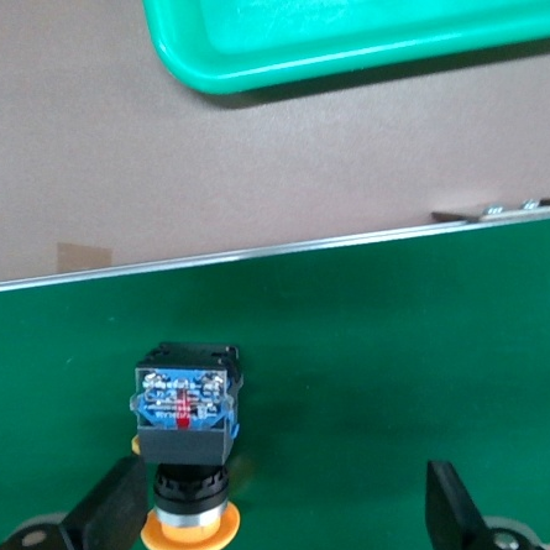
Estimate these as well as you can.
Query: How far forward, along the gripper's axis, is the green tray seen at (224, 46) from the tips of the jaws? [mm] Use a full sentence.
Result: The green tray seen at (224, 46) lies ahead of the gripper tips, along the gripper axis, by 88 millimeters.
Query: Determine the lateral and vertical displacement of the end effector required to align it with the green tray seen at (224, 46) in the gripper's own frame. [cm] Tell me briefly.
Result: It's 3.6 centimeters left and 17.3 centimeters up.
